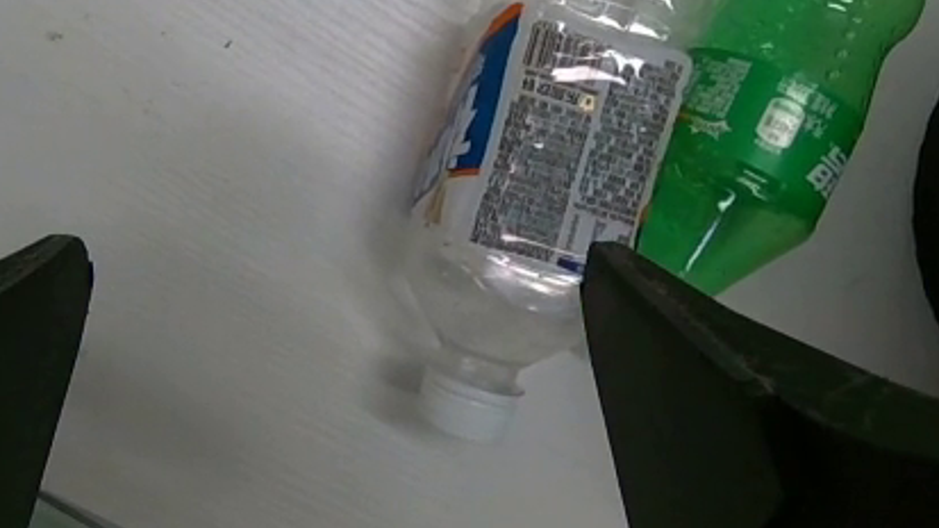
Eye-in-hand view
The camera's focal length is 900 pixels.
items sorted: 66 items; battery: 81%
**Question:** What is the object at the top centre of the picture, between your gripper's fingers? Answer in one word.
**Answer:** Bottle

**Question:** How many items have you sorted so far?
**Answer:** 66 items

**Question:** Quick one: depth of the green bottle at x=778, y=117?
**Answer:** 10.4 inches

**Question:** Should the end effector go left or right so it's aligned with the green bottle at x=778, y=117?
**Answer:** right

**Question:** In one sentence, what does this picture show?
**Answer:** It shows a clear plastic bottle and a green one lying next to each other on a light surface, with dark gripper fingers in the foreground.

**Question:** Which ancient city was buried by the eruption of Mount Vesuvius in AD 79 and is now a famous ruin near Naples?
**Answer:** Pompeii

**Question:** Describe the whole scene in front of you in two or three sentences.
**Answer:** Two plastic bottles, one clear with a printed label and a white cap and the other green, lie side by side on a pale surface. The dark fingers of my gripper reach in from the left and right, and the right one covers part of the view near the bottles.

